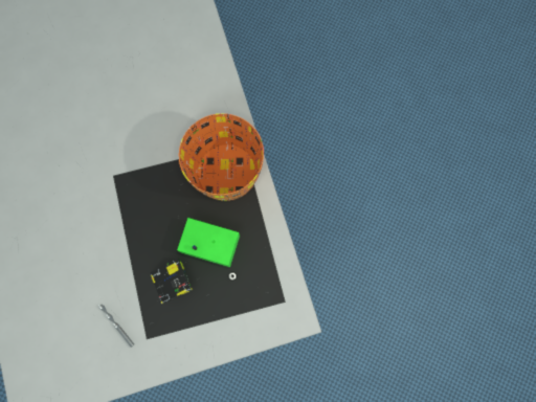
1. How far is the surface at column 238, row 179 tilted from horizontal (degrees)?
0 degrees
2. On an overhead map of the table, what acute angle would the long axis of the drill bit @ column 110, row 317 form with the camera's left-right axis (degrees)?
49 degrees
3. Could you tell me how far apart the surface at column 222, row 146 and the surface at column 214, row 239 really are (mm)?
233 mm
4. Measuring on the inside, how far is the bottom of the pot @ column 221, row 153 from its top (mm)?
142 mm
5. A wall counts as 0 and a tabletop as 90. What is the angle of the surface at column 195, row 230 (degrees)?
90 degrees
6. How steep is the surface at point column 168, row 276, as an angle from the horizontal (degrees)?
28 degrees
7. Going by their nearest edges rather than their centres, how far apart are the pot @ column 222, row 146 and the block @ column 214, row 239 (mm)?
57 mm
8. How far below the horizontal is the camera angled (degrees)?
78 degrees
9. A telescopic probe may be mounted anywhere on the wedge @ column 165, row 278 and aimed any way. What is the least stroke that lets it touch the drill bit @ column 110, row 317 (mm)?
98 mm
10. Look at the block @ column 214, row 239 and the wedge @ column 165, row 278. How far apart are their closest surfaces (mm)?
15 mm
